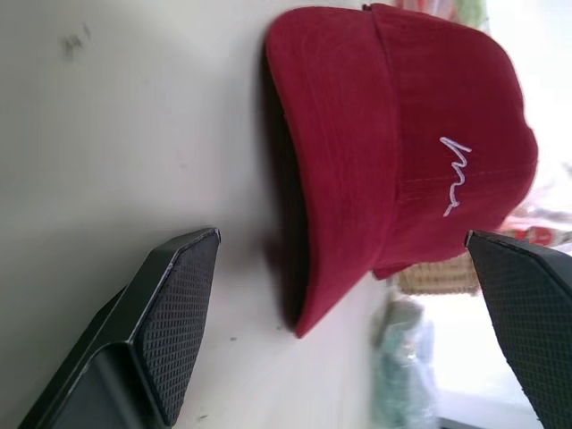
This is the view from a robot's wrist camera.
Say whether the surface at (229,73) sits closer to the lens than the cap located at (402,179) does.

yes

What's the z-distance of the surface at (391,108) from the camera? I need it in cm. A rough figure will do. Spell it out.

fifteen centimetres

Determine the distance from the cap located at (402,179) to the surface at (285,80). I need it in cm. A rough figure will do. Spell it out.

seven centimetres

Checking: how far is the surface at (247,174) from my camera right now? I need it in cm. A rough figure will do. Spell it out.

twelve centimetres

Does the surface at (285,80) sit beyond the 20 centimetres mark from the camera?

no

